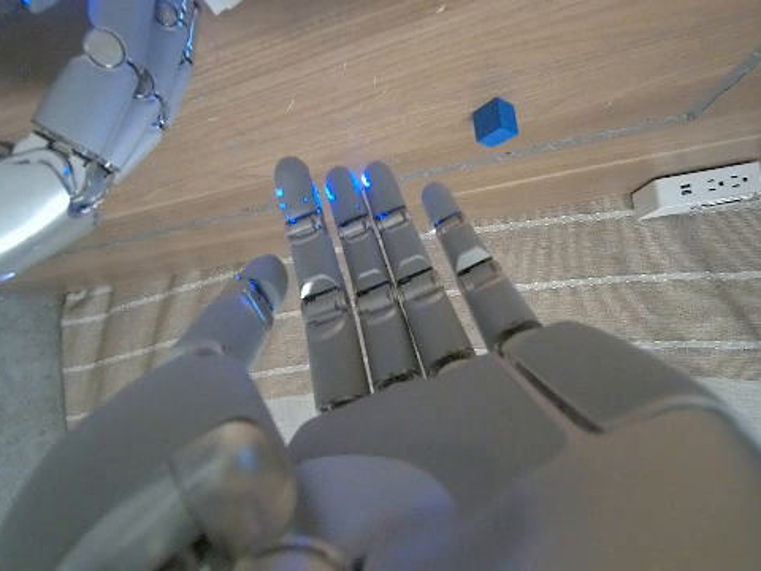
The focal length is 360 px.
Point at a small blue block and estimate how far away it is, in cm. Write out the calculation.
Position in the image: (495, 121)
Endpoints: (473, 125), (515, 118)
Apparent span = √((515 − 473)² + (125 − 118)²) = 43 px
Real span ≈ 3.4 cm
Distance = focal length × real span ÷ apparent span = 360 × 3.4 ÷ 43 = 28.5 cm
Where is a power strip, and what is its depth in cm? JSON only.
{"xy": [695, 187], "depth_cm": 51.7}
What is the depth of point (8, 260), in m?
0.132
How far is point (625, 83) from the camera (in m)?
0.290
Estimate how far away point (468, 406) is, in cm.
6.6
